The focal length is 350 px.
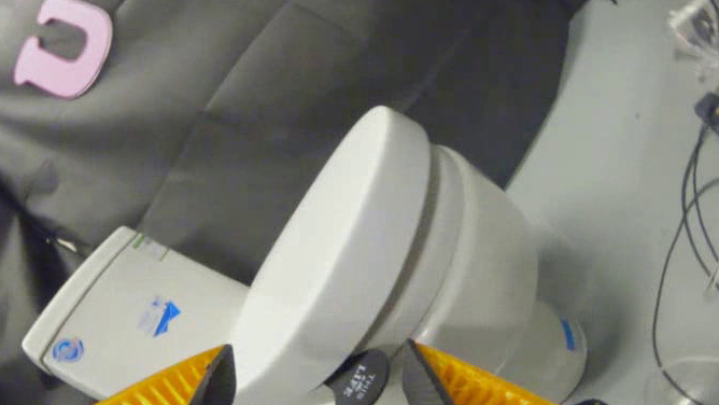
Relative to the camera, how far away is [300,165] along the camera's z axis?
72.9 centimetres

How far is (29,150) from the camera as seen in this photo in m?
0.619

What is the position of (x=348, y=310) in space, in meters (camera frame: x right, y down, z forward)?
(-0.005, 0.061, 0.165)

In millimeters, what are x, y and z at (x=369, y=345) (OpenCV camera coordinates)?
(7, 87, 174)

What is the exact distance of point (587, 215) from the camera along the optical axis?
517mm

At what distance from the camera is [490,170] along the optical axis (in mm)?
778

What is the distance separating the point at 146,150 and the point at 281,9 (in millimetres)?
455

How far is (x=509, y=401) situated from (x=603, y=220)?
518mm

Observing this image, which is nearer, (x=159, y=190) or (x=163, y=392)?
(x=163, y=392)

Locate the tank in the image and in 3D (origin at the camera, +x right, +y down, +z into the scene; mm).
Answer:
[128,315], at (-331, 186, 407)

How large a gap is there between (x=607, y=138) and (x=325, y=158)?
581mm

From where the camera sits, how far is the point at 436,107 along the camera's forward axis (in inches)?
27.98

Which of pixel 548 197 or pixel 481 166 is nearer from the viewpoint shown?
pixel 548 197

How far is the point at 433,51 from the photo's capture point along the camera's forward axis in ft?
2.181

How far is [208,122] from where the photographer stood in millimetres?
672

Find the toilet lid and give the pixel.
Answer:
[333, 266]

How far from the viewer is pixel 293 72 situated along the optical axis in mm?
653

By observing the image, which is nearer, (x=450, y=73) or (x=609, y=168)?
(x=609, y=168)

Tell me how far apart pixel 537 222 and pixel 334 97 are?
491 mm
